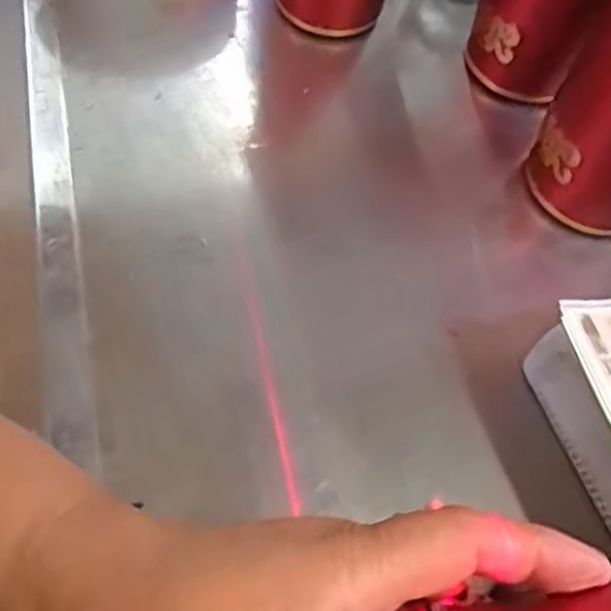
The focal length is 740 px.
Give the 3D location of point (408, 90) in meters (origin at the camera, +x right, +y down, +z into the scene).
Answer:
(0.072, -0.157, 0.527)

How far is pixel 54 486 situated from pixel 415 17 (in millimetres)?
434

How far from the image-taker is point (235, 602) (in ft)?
0.636

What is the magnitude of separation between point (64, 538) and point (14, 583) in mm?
18

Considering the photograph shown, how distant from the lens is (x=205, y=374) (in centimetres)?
36.1

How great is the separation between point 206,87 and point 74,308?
176 millimetres

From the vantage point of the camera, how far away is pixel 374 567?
20.7 centimetres

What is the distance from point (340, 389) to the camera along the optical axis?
376 mm

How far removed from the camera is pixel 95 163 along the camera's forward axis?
0.413 meters

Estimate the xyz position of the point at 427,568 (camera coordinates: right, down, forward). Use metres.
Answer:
(0.031, 0.068, 0.212)

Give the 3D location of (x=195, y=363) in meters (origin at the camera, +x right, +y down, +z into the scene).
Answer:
(-0.055, 0.026, 0.362)

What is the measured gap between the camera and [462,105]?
0.503 m

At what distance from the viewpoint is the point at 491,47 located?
461 millimetres

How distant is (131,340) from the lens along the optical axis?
0.360 metres

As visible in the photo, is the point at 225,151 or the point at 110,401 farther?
the point at 225,151

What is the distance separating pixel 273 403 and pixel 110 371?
7.9 cm

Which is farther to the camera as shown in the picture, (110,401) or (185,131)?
(185,131)

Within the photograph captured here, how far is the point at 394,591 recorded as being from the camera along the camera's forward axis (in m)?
0.209

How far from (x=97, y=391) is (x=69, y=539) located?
142mm

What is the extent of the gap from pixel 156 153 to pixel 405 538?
0.280 m
